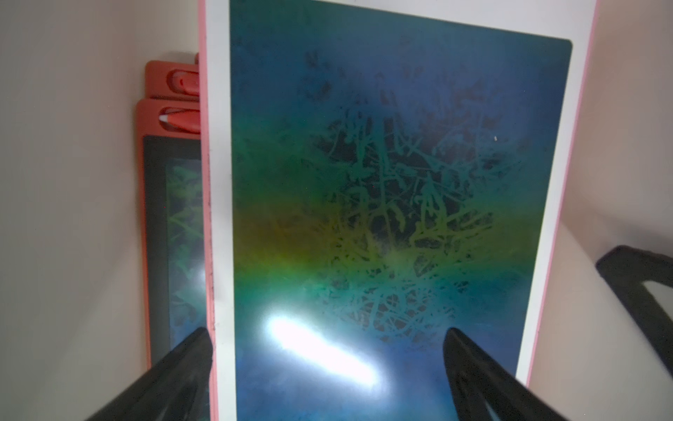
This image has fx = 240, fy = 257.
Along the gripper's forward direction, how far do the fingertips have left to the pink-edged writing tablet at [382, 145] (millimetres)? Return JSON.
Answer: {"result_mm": 55}
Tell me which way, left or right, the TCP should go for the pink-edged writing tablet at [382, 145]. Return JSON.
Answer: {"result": "right"}
